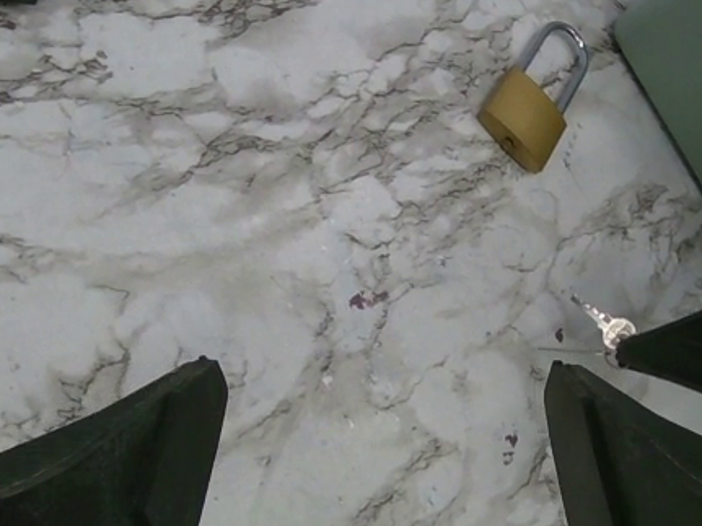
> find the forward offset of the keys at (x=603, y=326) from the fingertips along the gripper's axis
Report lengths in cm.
19.2 cm
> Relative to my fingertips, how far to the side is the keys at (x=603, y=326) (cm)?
right by 14.1 cm
